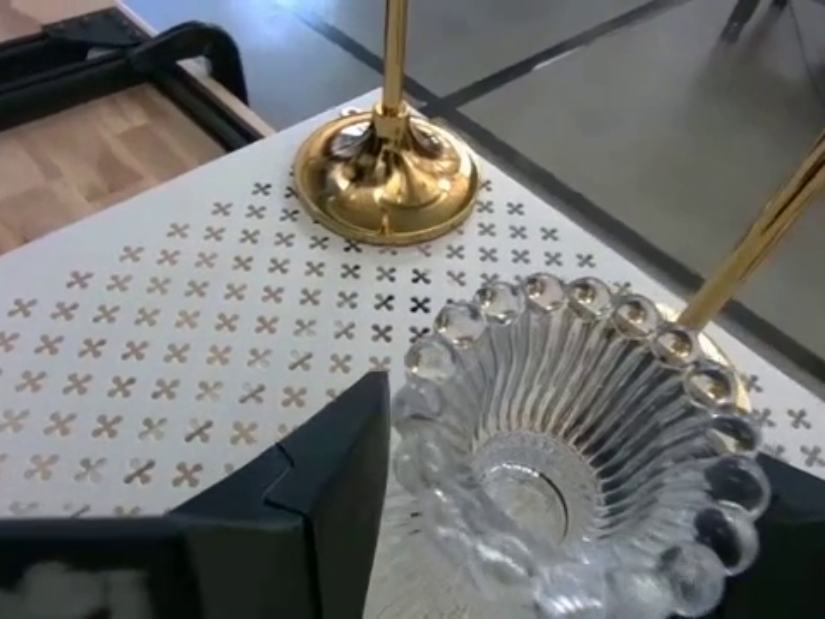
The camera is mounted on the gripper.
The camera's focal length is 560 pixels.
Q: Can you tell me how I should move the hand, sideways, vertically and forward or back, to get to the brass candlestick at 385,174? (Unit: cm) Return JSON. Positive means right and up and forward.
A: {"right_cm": -3.0, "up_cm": 3.0, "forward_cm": 9.5}
